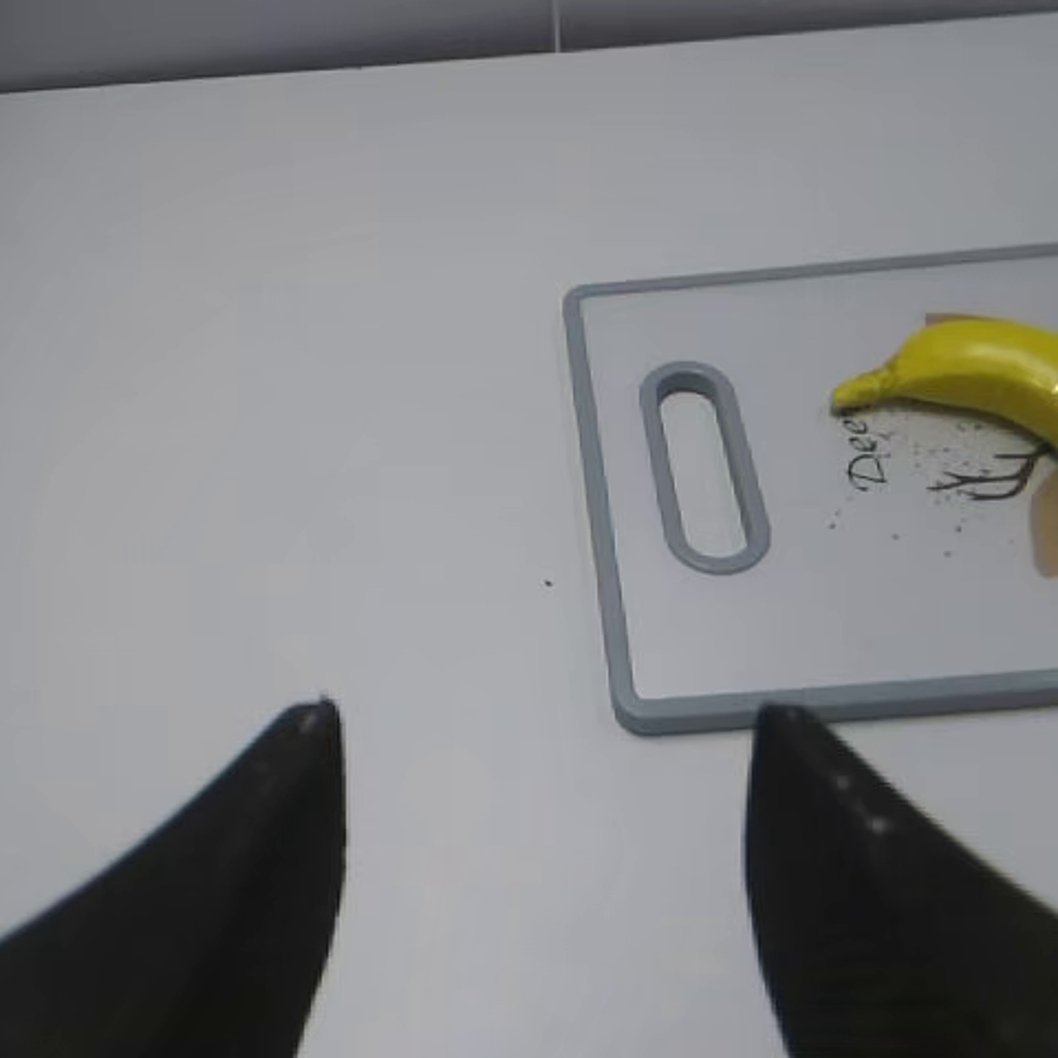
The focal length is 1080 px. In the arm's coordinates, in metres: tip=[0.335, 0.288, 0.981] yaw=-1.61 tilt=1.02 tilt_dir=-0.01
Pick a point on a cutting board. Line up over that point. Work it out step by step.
Cutting board: pixel (920, 563)
Where the gripper would land: below the picture
Gap right in the picture ≈ 0.132 m
Gap up in the picture ≈ 0.180 m
Picture right, in the arm's axes = (cos(yaw), sin(yaw)) = (cos(-1.61), sin(-1.61)) = (-0.039, -0.999)
Picture up, in the arm's axes = (-sin(yaw), cos(yaw)) = (0.999, -0.039)
Move = gap right × picture right + gap up × picture up = 0.132 × (-0.039, -0.999) + 0.180 × (0.999, -0.039) = (0.175, -0.139) m
Target = tip + move = (0.335, 0.288) + (0.175, -0.139) = (0.510, 0.149) m
Distance to move = √(0.175² + (-0.139)²) = 0.223 m
Already lined up (within 0.02 m)? 0.223 ≥ 0.02, so no
